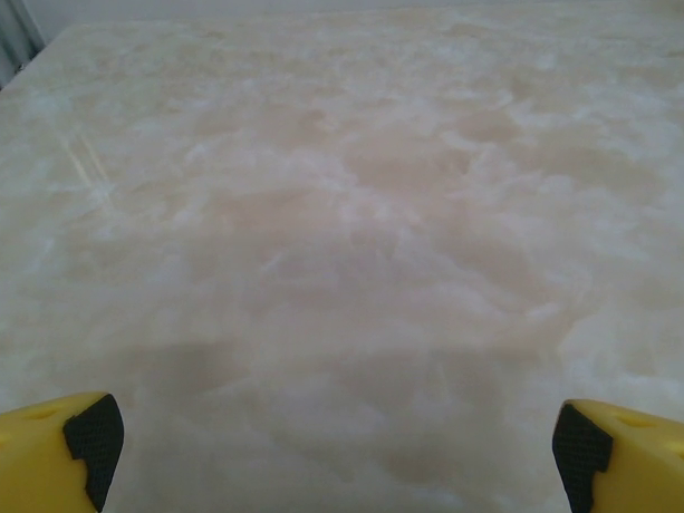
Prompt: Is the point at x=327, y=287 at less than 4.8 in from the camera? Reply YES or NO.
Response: NO

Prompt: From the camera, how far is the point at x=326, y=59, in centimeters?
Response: 33.8 cm.

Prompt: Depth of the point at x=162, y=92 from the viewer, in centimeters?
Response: Estimated at 31.5 cm.

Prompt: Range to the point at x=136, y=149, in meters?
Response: Its depth is about 0.267 m.

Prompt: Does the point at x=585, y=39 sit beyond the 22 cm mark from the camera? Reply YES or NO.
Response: YES

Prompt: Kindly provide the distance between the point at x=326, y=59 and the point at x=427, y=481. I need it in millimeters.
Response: Estimated: 302 mm.

